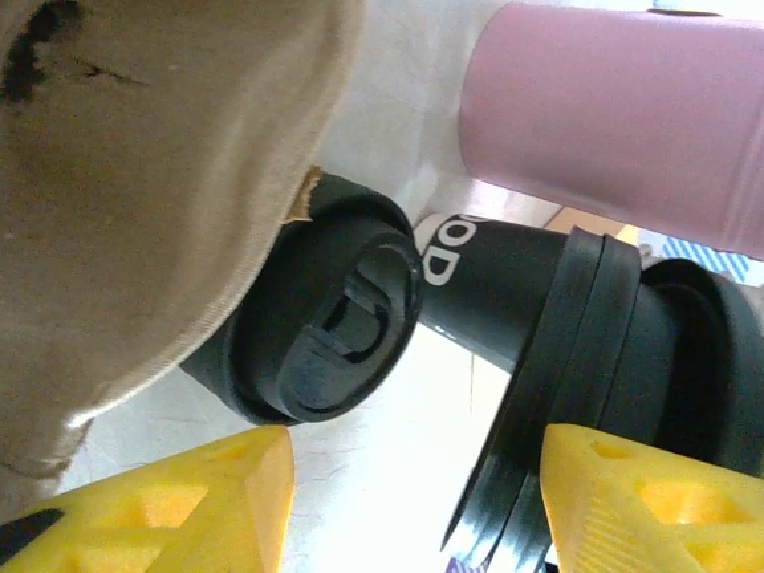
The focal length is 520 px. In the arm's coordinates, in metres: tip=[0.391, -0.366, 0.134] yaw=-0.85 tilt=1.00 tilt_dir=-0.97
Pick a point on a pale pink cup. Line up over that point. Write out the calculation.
Pale pink cup: at (645, 124)
Spot straight below the gripper: (84, 272)
Gap right in the image ~ 0.195 m
Gap up in the image ~ 0.007 m
Image right, in the arm's axes = (cos(yaw), sin(yaw)) = (cos(-0.85), sin(-0.85)) = (0.660, -0.751)
Image up, in the arm's axes = (-sin(yaw), cos(yaw)) = (0.751, 0.660)
Move = gap right * image right + gap up * image up = 0.195 * (0.660, -0.751) + 0.007 * (0.751, 0.660) = (0.134, -0.142) m
Target = tip + move = (0.391, -0.366) + (0.134, -0.142) = (0.525, -0.508) m
Distance to move = sqrt(0.134**2 + (-0.142)**2) = 0.195 m
Lined up already (within 0.02 m)? 0.195 >= 0.02, so no
